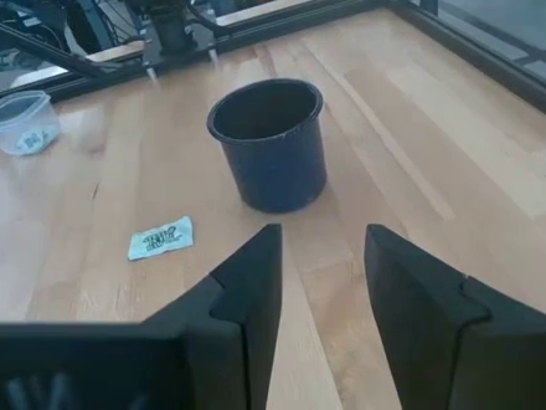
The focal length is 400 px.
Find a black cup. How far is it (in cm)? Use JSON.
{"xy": [268, 141], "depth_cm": 31.3}
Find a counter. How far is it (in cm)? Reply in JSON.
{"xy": [484, 175], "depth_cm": 36.0}
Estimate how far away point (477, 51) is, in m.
0.495
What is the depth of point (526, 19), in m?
2.493
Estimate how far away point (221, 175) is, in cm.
43.6
